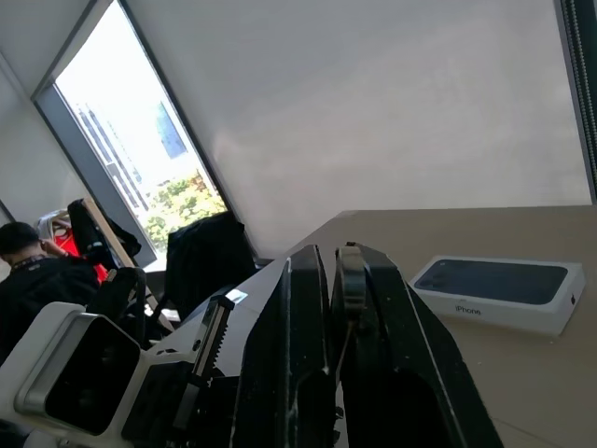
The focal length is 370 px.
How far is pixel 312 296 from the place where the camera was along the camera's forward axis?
7.1 cm

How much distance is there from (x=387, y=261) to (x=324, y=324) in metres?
0.025

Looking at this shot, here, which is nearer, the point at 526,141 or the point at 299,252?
the point at 299,252

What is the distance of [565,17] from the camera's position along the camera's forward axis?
1.897 feet

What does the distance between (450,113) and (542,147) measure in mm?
201

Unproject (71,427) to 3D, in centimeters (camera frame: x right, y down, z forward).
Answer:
(-9.3, 8.5, 15.1)

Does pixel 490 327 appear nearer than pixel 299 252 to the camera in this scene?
No

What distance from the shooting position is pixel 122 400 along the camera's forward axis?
0.583ft

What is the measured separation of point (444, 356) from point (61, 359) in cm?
15.7

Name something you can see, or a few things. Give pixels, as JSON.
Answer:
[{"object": "person", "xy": [23, 246]}]

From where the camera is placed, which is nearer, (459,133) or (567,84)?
(567,84)

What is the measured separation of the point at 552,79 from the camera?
65.5 cm

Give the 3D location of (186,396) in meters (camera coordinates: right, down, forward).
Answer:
(-0.056, 0.089, 0.188)

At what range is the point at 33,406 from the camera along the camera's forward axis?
0.142m

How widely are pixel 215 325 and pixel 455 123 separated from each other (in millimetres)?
784

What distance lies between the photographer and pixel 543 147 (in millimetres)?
711

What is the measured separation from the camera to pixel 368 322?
68 millimetres

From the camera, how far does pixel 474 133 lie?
80.2 centimetres
